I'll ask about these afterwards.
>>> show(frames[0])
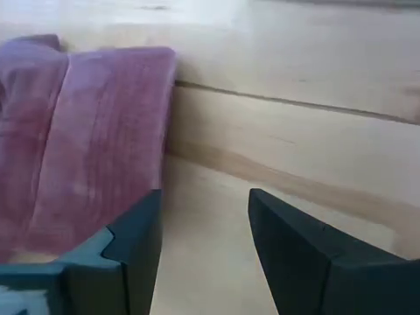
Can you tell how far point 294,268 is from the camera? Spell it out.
Seven centimetres.

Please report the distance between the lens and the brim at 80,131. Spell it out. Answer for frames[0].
Seventeen centimetres.

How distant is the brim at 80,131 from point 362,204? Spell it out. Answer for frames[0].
Fifteen centimetres.

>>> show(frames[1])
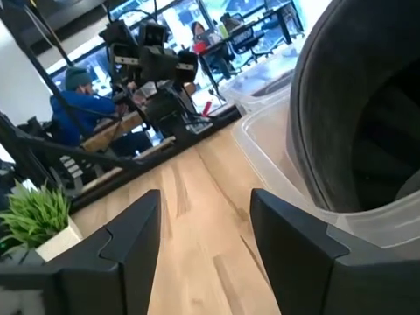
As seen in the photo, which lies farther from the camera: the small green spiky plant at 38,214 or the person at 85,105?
The person.

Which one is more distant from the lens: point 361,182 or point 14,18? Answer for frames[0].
Point 14,18.

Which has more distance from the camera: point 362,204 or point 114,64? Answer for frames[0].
Point 114,64.

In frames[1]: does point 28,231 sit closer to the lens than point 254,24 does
Yes.

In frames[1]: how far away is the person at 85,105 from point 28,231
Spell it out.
One hundred sixty-four centimetres.

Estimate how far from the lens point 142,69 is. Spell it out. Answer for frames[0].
Sixteen centimetres.

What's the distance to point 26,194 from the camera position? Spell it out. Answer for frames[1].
Forty-five centimetres.

